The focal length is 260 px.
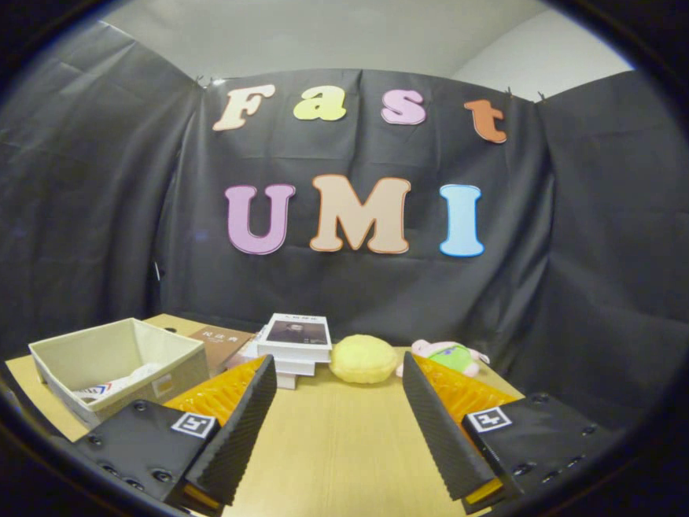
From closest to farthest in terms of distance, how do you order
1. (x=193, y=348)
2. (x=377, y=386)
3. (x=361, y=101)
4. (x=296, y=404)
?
1. (x=193, y=348)
2. (x=296, y=404)
3. (x=377, y=386)
4. (x=361, y=101)

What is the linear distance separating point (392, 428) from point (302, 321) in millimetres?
430

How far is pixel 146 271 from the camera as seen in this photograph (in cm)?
90.2

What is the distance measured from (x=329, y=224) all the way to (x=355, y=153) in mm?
361

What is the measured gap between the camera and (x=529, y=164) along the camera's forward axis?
34.24 inches

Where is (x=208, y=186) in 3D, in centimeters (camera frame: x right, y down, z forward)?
(-62.3, -38.3, 102.9)

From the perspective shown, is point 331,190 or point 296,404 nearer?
point 296,404

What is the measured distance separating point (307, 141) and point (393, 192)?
448 mm

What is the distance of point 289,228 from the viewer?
101.3 cm

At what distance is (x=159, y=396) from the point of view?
0.787ft

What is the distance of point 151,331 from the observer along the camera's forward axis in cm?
36.4

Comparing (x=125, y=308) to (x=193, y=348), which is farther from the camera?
(x=125, y=308)

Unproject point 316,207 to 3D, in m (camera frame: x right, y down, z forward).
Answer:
(-0.110, -0.231, 0.996)

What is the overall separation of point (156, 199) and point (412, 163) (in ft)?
3.772

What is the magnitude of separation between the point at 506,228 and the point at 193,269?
1.353 metres

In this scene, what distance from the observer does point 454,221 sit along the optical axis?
931 mm

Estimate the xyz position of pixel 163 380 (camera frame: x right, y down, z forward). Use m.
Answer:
(-0.257, 0.198, 0.258)

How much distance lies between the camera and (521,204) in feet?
2.850

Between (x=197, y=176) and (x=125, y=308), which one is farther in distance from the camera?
(x=197, y=176)

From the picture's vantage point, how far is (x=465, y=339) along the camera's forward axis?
931mm

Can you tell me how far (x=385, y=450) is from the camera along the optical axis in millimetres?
310

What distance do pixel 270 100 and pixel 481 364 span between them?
152.5cm

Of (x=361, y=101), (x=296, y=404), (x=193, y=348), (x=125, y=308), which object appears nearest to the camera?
(x=193, y=348)
